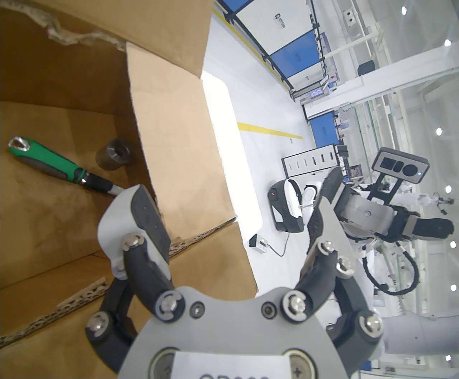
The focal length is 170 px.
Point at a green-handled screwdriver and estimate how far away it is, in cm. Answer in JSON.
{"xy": [46, 167], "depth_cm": 19.9}
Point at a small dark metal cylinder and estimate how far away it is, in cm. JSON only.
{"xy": [113, 154], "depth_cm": 24.9}
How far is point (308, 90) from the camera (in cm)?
478.9
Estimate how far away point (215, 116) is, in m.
0.569
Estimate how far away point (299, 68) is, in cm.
390.3
